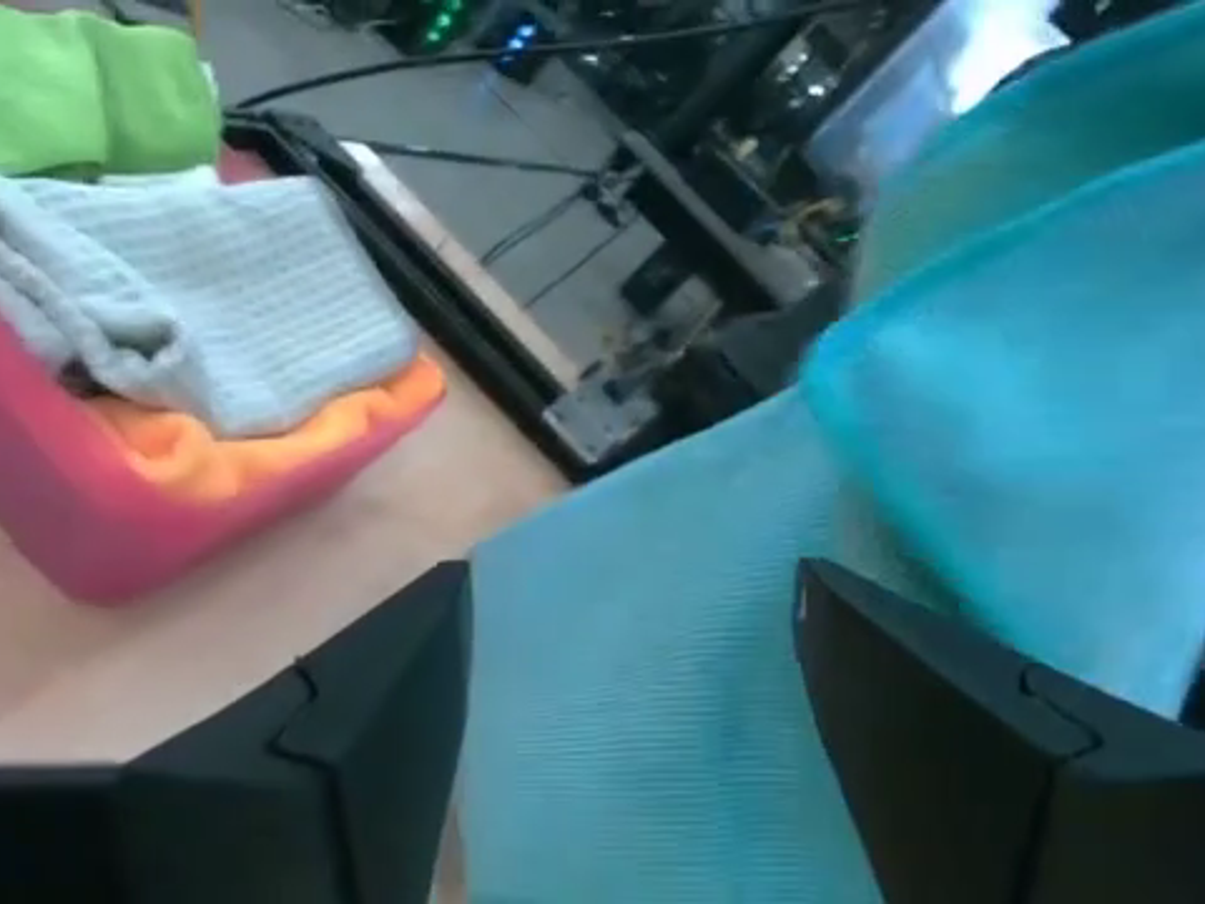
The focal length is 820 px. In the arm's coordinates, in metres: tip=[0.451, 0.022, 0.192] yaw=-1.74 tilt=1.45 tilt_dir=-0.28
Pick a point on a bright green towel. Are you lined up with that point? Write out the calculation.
Bright green towel: at (6, 91)
Going straight down, the gripper lands: below the picture
Error right in the picture ≈ -0.195 m
Error up in the picture ≈ 0.253 m
Picture right, in the arm's axes = (cos(yaw), sin(yaw)) = (cos(-1.74), sin(-1.74)) = (-0.168, -0.986)
Picture up, in the arm's axes = (-sin(yaw), cos(yaw)) = (0.986, -0.168)
Move = error right × picture right + error up × picture up = -0.195 × (-0.168, -0.986) + 0.253 × (0.986, -0.168) = (0.282, 0.150) m
Target = tip + move = (0.451, 0.022) + (0.282, 0.150) = (0.733, 0.172) m
Distance to move = √(0.282² + 0.150²) = 0.319 m
Lined up (within 0.02 m)? 0.319 ≥ 0.02, so no
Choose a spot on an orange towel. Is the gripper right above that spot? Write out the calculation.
Orange towel: at (297, 440)
Going straight down, the gripper lands: below the picture
Error right in the picture ≈ -0.032 m
Error up in the picture ≈ 0.182 m
Picture right, in the arm's axes = (cos(yaw), sin(yaw)) = (cos(-1.74), sin(-1.74)) = (-0.168, -0.986)
Picture up, in the arm's axes = (-sin(yaw), cos(yaw)) = (0.986, -0.168)
Move = error right × picture right + error up × picture up = -0.032 × (-0.168, -0.986) + 0.182 × (0.986, -0.168) = (0.185, 0.001) m
Target = tip + move = (0.451, 0.022) + (0.185, 0.001) = (0.636, 0.023) m
Distance to move = √(0.185² + 0.001²) = 0.185 m
Lined up (within 0.02 m)? 0.185 ≥ 0.02, so no
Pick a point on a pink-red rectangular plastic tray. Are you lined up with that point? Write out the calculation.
Pink-red rectangular plastic tray: at (31, 478)
Going straight down, the gripper lands: below the picture
Error right in the picture ≈ -0.091 m
Error up in the picture ≈ 0.128 m
Picture right, in the arm's axes = (cos(yaw), sin(yaw)) = (cos(-1.74), sin(-1.74)) = (-0.168, -0.986)
Picture up, in the arm's axes = (-sin(yaw), cos(yaw)) = (0.986, -0.168)
Move = error right × picture right + error up × picture up = -0.091 × (-0.168, -0.986) + 0.128 × (0.986, -0.168) = (0.141, 0.068) m
Target = tip + move = (0.451, 0.022) + (0.141, 0.068) = (0.592, 0.090) m
Distance to move = √(0.141² + 0.068²) = 0.157 m
Lined up (within 0.02 m)? 0.157 ≥ 0.02, so no
